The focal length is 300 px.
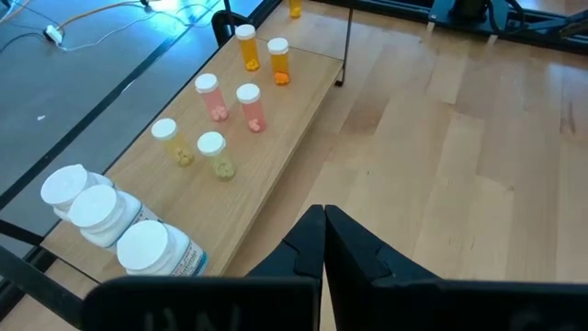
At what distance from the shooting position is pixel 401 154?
16.59 inches

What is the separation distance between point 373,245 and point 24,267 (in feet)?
1.301

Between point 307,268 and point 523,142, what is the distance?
0.486 m

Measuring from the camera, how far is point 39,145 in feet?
4.851

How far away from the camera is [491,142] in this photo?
42.4 centimetres

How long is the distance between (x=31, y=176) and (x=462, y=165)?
176.0 cm

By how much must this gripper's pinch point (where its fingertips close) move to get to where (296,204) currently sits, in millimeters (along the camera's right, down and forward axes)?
(-10, 29, 278)

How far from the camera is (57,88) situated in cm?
171.6

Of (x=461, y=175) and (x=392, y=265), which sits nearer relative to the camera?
(x=392, y=265)

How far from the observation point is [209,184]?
0.354 meters

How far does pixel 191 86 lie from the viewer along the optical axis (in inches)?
17.35

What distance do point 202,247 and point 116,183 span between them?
5.76 inches

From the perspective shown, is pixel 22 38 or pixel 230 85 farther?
pixel 22 38

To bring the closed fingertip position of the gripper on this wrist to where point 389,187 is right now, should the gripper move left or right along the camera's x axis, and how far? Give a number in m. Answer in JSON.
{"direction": "right", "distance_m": 0.112}

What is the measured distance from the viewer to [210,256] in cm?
30.4

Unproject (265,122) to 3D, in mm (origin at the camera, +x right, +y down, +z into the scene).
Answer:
(-41, -58, 387)

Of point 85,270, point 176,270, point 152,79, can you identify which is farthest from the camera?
point 152,79

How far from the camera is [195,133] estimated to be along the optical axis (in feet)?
1.300

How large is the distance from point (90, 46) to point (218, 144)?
2.210 metres

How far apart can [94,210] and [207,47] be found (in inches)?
74.63

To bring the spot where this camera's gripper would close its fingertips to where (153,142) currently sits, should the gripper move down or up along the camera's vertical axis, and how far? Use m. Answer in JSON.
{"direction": "up", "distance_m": 0.053}

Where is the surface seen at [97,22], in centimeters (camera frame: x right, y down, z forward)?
(-142.1, -103.7, 210.3)

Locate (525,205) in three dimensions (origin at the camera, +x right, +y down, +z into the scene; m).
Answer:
(0.287, 0.047, 0.368)

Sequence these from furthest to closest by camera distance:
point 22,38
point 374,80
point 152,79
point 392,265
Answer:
point 22,38 → point 152,79 → point 374,80 → point 392,265

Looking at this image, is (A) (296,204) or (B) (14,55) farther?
(B) (14,55)

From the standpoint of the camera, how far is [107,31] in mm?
2029

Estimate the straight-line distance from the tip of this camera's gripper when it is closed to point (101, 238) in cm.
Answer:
23.6
